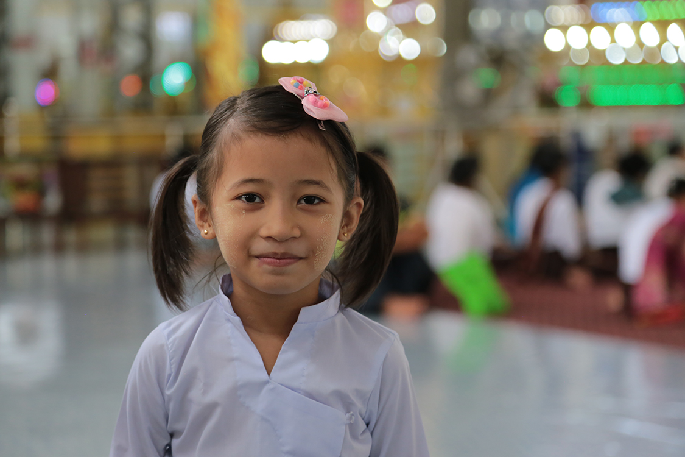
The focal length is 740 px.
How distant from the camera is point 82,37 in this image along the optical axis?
29.7 feet

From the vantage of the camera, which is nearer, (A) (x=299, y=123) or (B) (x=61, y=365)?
(A) (x=299, y=123)

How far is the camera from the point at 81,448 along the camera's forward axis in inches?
76.2

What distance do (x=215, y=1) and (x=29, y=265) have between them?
5082 millimetres

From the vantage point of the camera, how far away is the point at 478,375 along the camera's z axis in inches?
104

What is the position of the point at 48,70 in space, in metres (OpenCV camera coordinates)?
(-3.50, -1.88, 8.80)

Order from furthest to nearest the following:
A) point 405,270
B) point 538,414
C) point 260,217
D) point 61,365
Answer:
point 405,270, point 61,365, point 538,414, point 260,217

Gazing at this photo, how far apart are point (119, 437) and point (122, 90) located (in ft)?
27.7

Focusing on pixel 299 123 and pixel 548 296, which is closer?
pixel 299 123

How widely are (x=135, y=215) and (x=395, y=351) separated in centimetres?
593

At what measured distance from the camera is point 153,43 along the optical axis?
30.3 ft

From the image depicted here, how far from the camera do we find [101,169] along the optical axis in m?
6.63

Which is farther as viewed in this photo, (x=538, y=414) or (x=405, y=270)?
(x=405, y=270)

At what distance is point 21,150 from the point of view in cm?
671

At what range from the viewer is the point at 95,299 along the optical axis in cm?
411

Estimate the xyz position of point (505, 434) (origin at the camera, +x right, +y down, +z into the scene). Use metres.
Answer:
(0.45, 0.57, 2.06)

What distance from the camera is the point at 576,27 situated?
8.82m

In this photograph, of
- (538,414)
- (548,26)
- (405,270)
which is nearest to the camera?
(538,414)

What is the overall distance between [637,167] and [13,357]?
3.76 metres

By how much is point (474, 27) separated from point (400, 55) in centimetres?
177

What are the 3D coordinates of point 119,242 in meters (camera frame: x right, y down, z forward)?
(-2.08, 0.13, 6.91)

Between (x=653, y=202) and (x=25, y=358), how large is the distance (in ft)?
12.1

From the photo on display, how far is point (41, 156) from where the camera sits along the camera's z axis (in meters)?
6.45
